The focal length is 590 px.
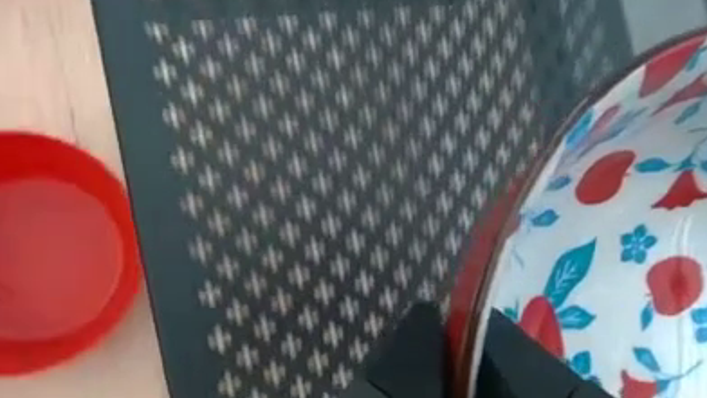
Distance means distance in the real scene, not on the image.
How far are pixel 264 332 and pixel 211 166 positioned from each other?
0.063m

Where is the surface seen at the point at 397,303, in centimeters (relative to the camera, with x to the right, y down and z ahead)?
(1.7, 4.1, 22.6)

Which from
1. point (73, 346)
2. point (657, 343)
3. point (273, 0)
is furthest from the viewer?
point (73, 346)

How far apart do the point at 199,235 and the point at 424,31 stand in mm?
126

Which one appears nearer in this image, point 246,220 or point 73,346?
point 246,220

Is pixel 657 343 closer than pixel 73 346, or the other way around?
pixel 657 343

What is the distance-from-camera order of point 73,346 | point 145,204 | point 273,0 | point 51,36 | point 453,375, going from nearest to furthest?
point 453,375 < point 145,204 < point 273,0 < point 73,346 < point 51,36

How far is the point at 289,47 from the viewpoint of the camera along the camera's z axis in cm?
23.1

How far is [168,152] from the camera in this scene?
8.34 inches

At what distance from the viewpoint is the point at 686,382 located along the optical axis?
0.452 feet

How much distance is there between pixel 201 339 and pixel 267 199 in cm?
5.6

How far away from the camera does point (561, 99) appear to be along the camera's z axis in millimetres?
266

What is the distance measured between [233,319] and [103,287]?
161 millimetres

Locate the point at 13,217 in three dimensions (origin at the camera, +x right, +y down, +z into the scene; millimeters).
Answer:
(-187, 11, 334)

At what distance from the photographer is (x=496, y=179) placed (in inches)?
9.74

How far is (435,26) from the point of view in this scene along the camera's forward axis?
0.832 ft

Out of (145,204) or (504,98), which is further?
(504,98)

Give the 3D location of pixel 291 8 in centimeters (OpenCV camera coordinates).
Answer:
(-2.4, -7.3, 23.4)

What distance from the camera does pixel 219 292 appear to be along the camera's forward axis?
209 millimetres

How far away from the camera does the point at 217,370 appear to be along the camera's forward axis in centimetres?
20.4

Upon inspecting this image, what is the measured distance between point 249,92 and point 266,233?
2.07 inches

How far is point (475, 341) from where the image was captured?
0.079 m

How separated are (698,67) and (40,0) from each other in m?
0.360
